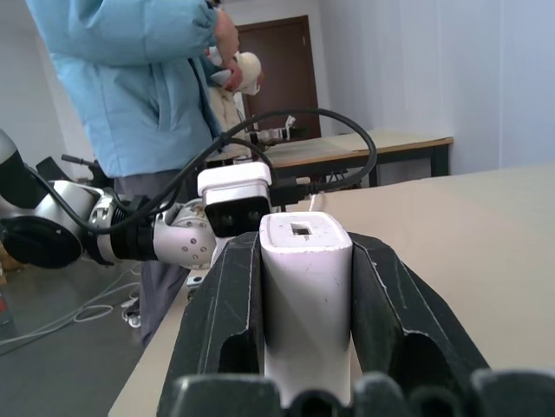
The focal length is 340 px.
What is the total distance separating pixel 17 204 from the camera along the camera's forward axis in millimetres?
270

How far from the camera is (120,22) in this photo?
2.079ft

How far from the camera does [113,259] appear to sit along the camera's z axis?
0.306m

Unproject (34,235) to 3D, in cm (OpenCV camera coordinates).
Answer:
(-20.1, 2.4, 27.4)

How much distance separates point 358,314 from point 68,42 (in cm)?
82.4

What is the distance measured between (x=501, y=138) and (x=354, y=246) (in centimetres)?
100.8

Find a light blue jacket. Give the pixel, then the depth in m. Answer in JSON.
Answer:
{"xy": [130, 87], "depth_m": 0.762}

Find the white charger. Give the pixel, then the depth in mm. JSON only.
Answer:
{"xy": [305, 294], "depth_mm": 78}

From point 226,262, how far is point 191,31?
0.701 metres

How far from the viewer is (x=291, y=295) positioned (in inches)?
3.09

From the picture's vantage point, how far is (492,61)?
34.08 inches

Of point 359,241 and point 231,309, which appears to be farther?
point 359,241

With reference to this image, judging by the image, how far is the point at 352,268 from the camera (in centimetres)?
8.2

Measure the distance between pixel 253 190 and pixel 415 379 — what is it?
0.151 m

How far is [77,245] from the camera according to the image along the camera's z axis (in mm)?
289

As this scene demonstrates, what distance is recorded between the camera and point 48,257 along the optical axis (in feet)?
0.950

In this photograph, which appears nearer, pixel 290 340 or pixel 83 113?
pixel 290 340

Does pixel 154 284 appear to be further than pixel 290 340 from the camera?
Yes

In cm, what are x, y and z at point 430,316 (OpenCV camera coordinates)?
(2.9, 2.0, 6.0)
